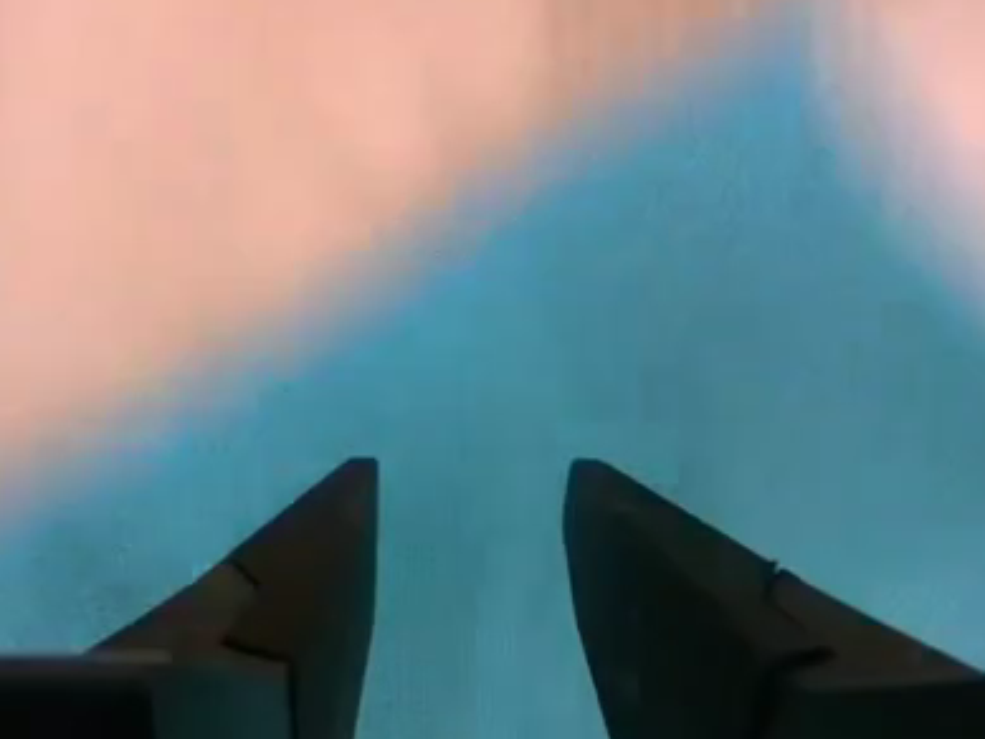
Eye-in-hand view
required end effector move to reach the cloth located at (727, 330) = 4.4 cm to the right, 1.4 cm up, 3.3 cm forward.
